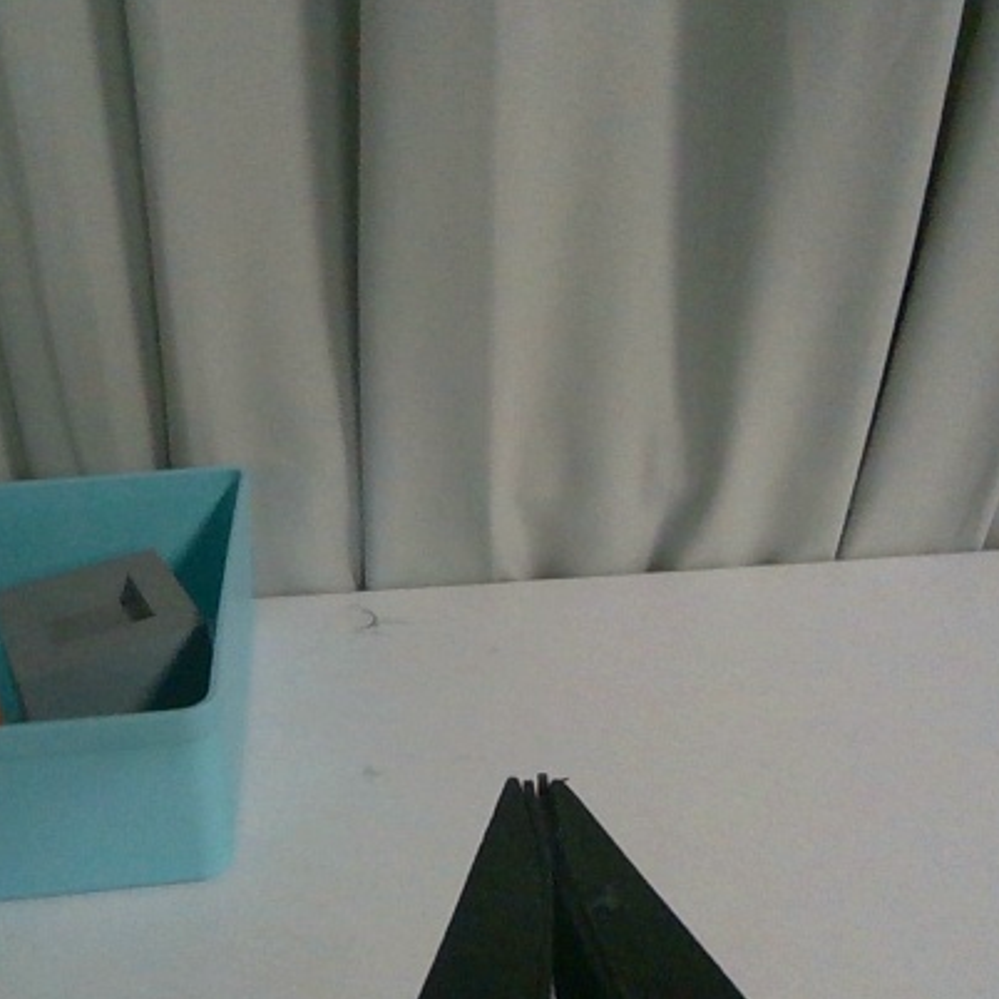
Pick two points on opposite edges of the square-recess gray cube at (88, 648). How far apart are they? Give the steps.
True size ≈ 8.7 cm
Endpoints: (14, 669), (200, 617)
Size in the image = √((200 - 14)² + (669 - 617)²) = 193 px
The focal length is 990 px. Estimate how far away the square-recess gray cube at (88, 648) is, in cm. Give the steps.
Depth = focal length · true size / size in the image = 990 · 8.7 / 193 = 44.6 cm
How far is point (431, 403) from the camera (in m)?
0.577
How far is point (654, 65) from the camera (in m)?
0.498
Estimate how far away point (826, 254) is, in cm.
54.4
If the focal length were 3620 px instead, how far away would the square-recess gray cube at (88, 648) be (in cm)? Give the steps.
Depth = focal length · true size / size in the image = 3620 · 8.7 / 193 = 163.2 cm
